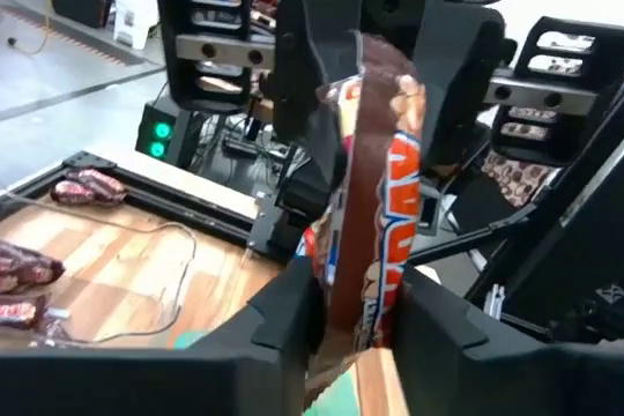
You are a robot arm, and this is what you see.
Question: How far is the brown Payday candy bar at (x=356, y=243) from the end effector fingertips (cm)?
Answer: 3.4 centimeters

